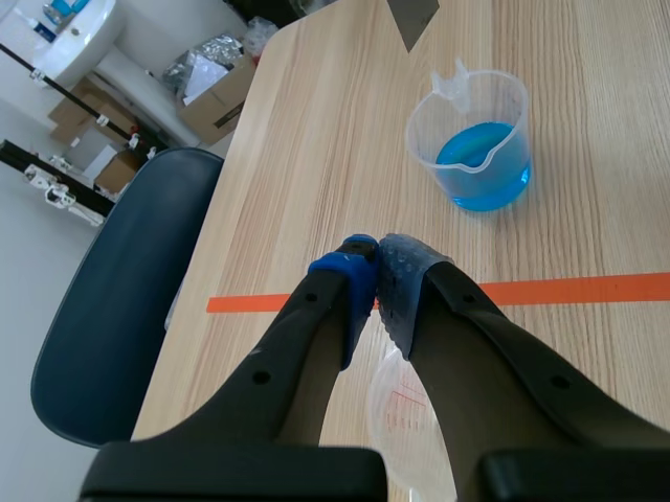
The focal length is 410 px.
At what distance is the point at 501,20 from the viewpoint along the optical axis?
45.9 centimetres

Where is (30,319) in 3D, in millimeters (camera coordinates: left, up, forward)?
(1101, -219, 1458)

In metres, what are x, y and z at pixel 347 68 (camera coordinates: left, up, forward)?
(-0.012, 0.267, 0.574)

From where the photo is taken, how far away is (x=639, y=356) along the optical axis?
258mm

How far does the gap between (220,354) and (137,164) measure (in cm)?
196.3

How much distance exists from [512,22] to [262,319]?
426 millimetres

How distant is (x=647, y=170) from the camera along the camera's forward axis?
0.307 m

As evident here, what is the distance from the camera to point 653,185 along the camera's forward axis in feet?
0.982

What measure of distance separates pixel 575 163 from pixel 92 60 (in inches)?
84.78

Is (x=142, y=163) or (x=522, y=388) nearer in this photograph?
(x=522, y=388)

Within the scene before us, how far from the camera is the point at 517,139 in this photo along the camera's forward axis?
0.296 meters

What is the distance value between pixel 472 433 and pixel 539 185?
316mm

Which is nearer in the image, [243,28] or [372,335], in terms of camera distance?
[372,335]

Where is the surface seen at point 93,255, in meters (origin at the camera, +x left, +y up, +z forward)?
(0.338, 0.004, 0.564)

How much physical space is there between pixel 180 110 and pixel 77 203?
825 millimetres

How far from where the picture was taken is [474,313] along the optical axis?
84 mm

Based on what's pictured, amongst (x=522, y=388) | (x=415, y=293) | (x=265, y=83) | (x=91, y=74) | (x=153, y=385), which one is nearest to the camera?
(x=522, y=388)

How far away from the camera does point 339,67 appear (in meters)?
0.585

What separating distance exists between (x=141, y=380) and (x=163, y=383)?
0.305ft

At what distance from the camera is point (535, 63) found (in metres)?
0.408

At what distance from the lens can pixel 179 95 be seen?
2.218m

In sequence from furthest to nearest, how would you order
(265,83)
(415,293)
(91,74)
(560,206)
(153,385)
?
(91,74) > (265,83) > (153,385) > (560,206) > (415,293)

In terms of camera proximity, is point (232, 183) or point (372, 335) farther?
point (232, 183)
